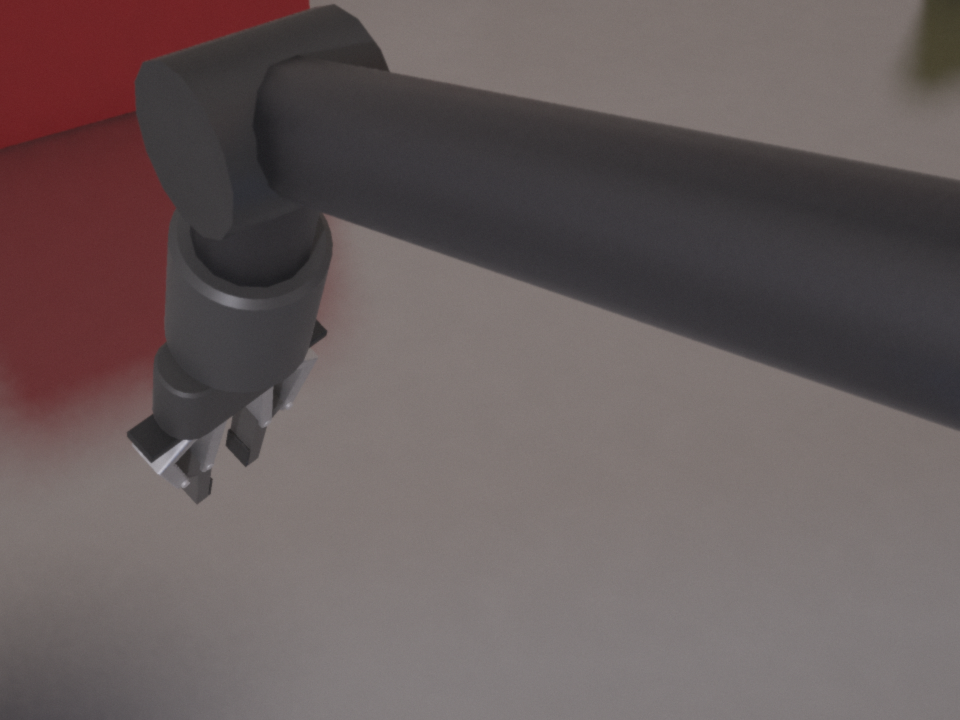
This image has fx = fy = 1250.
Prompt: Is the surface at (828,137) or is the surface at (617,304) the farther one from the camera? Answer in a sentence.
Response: The surface at (828,137) is deeper.

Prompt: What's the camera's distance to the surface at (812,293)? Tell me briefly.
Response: Estimated at 23.9 cm.

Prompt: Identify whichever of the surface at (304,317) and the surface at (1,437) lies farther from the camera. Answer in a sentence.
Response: The surface at (1,437) lies farther out.

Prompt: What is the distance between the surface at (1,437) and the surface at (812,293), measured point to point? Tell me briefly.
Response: approx 174.7 cm

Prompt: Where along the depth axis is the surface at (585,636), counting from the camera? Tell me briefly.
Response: 157.2 cm from the camera.

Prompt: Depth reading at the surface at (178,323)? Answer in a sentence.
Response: That's 49.6 cm.

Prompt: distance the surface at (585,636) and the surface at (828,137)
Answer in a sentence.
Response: The distance is about 135.5 cm.

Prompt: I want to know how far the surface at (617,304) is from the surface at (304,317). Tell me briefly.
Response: Around 22.7 cm.

